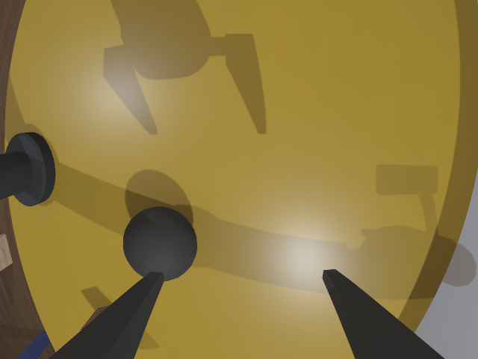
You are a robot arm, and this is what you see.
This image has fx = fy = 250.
How far is the spot at pixel <475, 301> laterally from where the fingertips are (inches)? A rough figure will do. Answer in JSON. Use signs: + is right. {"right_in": 14}
Current distance from fingertips to the spot at pixel <120, 257> (inches)? A rough figure will do. Answer in JSON. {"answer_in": 8}
From the wrist cam's point of view, where is the spot at pixel <250, 286> relative to the gripper's aim, horizontally and vertically (inches)? A rough figure will do. Answer in JSON. Positive means right and down. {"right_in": 0, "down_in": 3}
Please find the distance between the ball and the gripper's fingertips. Measure in inches. A rough figure will do. Answer in JSON. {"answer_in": 3}
Camera distance of the spot at pixel <475, 301> (inches)? A rough figure will do. Answer in JSON. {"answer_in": 8}
how far in front of the tool tip is the spot at pixel <250, 286>, along the approach
Measure in inches. A rough figure will do. Answer in JSON. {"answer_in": 4}
